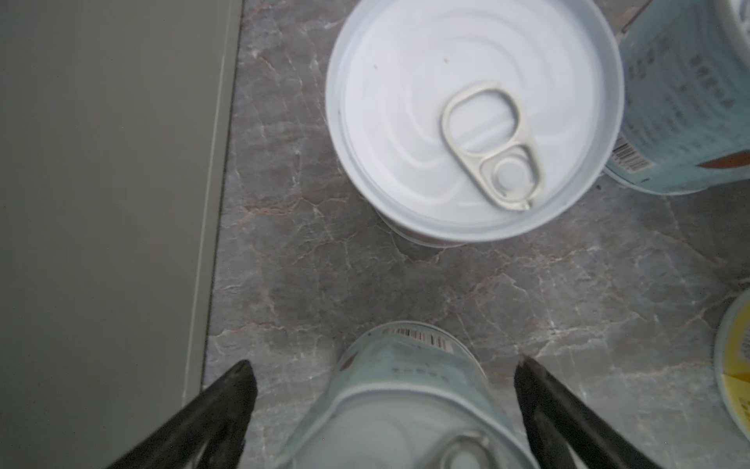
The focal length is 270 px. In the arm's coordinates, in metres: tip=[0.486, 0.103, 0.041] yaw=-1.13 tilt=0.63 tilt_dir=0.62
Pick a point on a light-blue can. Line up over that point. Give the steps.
Light-blue can: at (681, 150)
Going straight down, the gripper lands at: (382, 376)
Error right in the image ≈ 0.103 m
Error up in the image ≈ 0.072 m
Image right, in the arm's axes = (cos(yaw), sin(yaw)) = (cos(-1.13), sin(-1.13)) = (0.427, -0.904)
Image up, in the arm's axes = (-sin(yaw), cos(yaw)) = (0.904, 0.427)
Move = error right × image right + error up × image up = 0.103 × (0.427, -0.904) + 0.072 × (0.904, 0.427) = (0.109, -0.062) m
Target = tip + move = (0.486, 0.103) + (0.109, -0.062) = (0.595, 0.041) m
Distance to move = √(0.109² + (-0.062)²) = 0.125 m
Lined up before moving (within 0.02 m)? 0.125 ≥ 0.02, so no
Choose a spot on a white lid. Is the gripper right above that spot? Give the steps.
White lid: at (412, 51)
Going straight down, the gripper lands at: (382, 376)
Error right in the image ≈ 0.012 m
Error up in the image ≈ 0.091 m
Image right, in the arm's axes = (cos(yaw), sin(yaw)) = (cos(-1.13), sin(-1.13)) = (0.427, -0.904)
Image up, in the arm's axes = (-sin(yaw), cos(yaw)) = (0.904, 0.427)
Move = error right × image right + error up × image up = 0.012 × (0.427, -0.904) + 0.091 × (0.904, 0.427) = (0.087, 0.028) m
Target = tip + move = (0.486, 0.103) + (0.087, 0.028) = (0.573, 0.131) m
Distance to move = √(0.087² + 0.028²) = 0.091 m
Lined up (within 0.02 m)? 0.091 ≥ 0.02, so no
